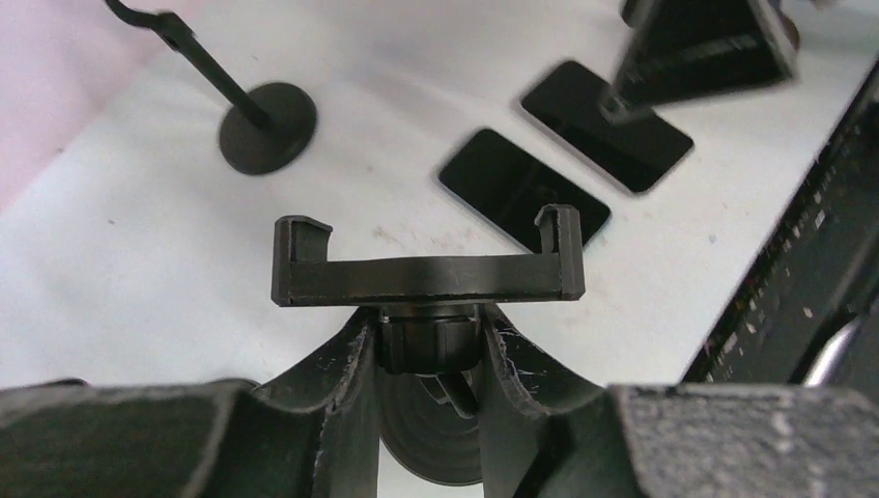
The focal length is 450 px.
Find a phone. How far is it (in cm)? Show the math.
Position in the image: (495, 176)
Endpoints: (501, 230), (544, 164)
Span in the image = sqrt((544 - 501)^2 + (230 - 164)^2) = 79 px
Physical span ≈ 7.0 cm
Distance from the camera = focal length * physical span / span in the image = 450 * 7.0 / 79 = 39.9 cm
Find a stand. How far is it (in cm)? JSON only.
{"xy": [270, 121], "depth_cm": 46.6}
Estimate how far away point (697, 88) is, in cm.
18.4
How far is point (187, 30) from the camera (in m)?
0.367
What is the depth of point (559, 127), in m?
0.394
